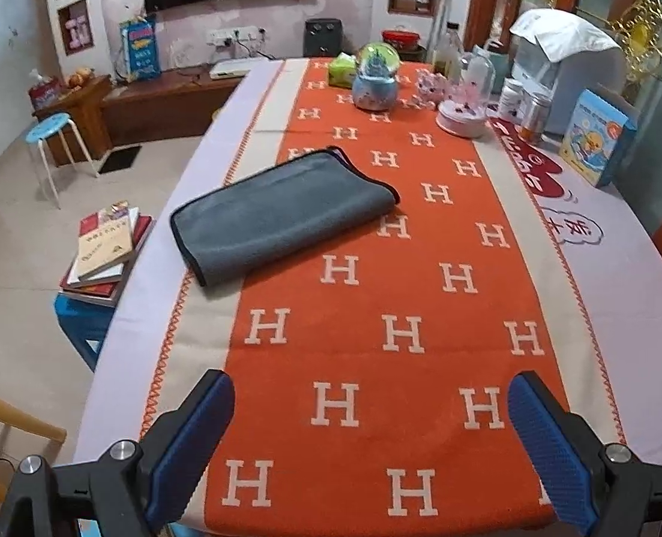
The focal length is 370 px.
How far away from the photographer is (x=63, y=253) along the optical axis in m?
1.552

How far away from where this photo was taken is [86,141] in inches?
78.57

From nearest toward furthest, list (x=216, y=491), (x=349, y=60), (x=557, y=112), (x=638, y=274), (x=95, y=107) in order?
(x=216, y=491) → (x=638, y=274) → (x=557, y=112) → (x=349, y=60) → (x=95, y=107)

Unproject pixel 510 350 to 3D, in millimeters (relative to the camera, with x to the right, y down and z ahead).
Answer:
(204, 95, 381)

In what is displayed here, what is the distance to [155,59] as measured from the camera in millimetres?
2039

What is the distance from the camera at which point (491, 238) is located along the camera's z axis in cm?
50.2

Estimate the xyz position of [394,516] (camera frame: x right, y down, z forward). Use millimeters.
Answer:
(51, 222, 273)

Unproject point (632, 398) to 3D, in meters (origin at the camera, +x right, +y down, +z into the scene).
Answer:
(0.370, 0.163, 0.323)

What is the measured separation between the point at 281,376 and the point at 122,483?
1.035ft

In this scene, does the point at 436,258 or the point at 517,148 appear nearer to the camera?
the point at 436,258

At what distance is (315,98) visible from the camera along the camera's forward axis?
2.663 feet

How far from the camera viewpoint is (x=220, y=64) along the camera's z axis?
2016 millimetres

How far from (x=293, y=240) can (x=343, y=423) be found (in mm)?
237

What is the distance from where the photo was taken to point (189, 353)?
0.386 metres

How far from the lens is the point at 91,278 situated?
0.709 metres

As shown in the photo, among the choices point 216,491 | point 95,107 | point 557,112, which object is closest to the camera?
point 216,491

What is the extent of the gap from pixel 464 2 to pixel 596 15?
1290mm

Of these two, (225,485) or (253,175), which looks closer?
(225,485)

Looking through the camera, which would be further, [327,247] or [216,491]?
[327,247]

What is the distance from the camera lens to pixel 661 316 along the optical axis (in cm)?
40.0

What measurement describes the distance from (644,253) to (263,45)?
2.367 m

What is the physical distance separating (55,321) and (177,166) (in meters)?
1.108

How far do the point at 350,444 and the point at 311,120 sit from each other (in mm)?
629
